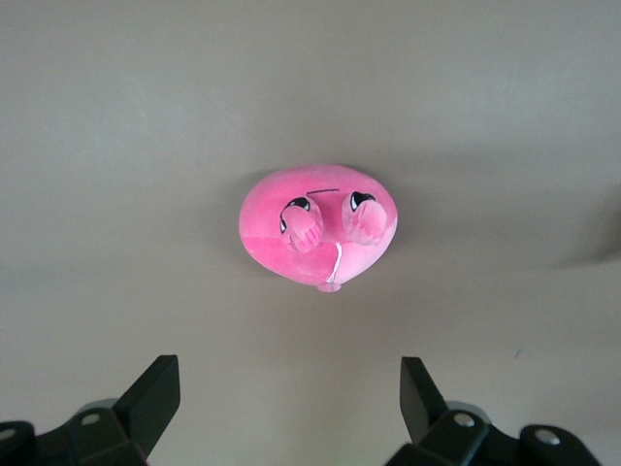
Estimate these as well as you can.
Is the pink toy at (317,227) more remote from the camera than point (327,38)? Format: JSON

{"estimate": false}

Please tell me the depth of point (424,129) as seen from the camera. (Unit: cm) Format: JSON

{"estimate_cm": 51.7}

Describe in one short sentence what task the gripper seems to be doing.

The open gripper seems to be getting ready to pick up a pink plush toy.

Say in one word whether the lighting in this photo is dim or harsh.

Dim

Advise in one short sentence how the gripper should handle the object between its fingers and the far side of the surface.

Close the fingers gently around the sides of the soft toy so it is held without being crushed.

